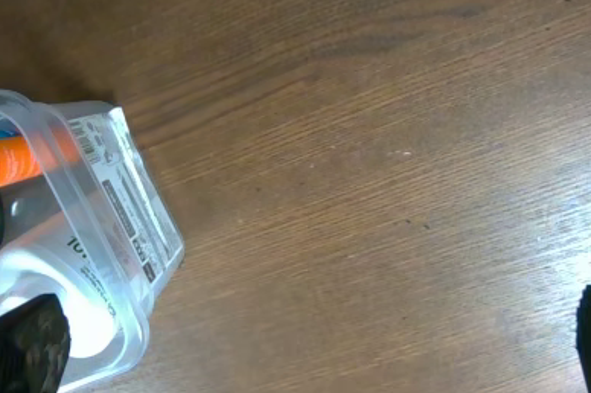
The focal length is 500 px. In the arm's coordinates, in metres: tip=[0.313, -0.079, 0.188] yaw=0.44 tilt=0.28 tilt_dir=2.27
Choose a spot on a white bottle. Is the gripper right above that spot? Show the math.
White bottle: pixel (41, 264)
Spot straight below the gripper: (330, 149)
Offset right in the image ≈ -0.119 m
Offset up in the image ≈ -0.035 m
Image right, in the arm's axes = (cos(yaw), sin(yaw)) = (cos(0.44), sin(0.44)) = (0.905, 0.426)
Image up, in the arm's axes = (-sin(yaw), cos(yaw)) = (-0.426, 0.905)
Move = offset right × image right + offset up × image up = -0.119 × (0.905, 0.426) + (-0.035) × (-0.426, 0.905) = (-0.093, -0.082) m
Goal = tip + move = (0.313, -0.079) + (-0.093, -0.082) = (0.220, -0.161) m
Length of the move = √((-0.093)² + (-0.082)²) = 0.124 m
Lined up (within 0.02 m)? 0.124 ≥ 0.02, so no
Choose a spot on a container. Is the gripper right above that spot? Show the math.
Container: pixel (96, 188)
Spot straight below the gripper: (330, 149)
Offset right in the image ≈ -0.104 m
Offset up in the image ≈ -0.006 m
Image right, in the arm's axes = (cos(yaw), sin(yaw)) = (cos(0.44), sin(0.44)) = (0.905, 0.426)
Image up, in the arm's axes = (-sin(yaw), cos(yaw)) = (-0.426, 0.905)
Move = offset right × image right + offset up × image up = -0.104 × (0.905, 0.426) + (-0.006) × (-0.426, 0.905) = (-0.092, -0.050) m
Goal = tip + move = (0.313, -0.079) + (-0.092, -0.050) = (0.221, -0.129) m
Length of the move = √((-0.092)² + (-0.050)²) = 0.105 m
Lined up (within 0.02 m)? 0.105 ≥ 0.02, so no
